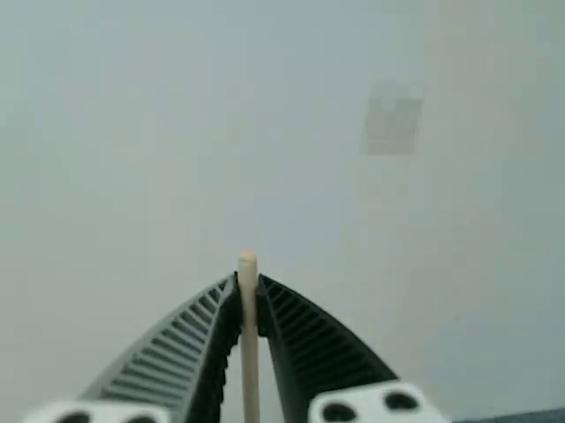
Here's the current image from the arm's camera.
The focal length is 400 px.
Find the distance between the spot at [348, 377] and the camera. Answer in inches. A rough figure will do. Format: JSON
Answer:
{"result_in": 3}
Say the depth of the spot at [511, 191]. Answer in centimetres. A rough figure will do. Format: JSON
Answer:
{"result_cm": 43}
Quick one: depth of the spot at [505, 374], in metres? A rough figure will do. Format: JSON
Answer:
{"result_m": 0.51}
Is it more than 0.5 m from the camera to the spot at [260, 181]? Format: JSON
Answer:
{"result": false}
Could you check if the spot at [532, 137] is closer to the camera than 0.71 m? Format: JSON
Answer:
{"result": true}
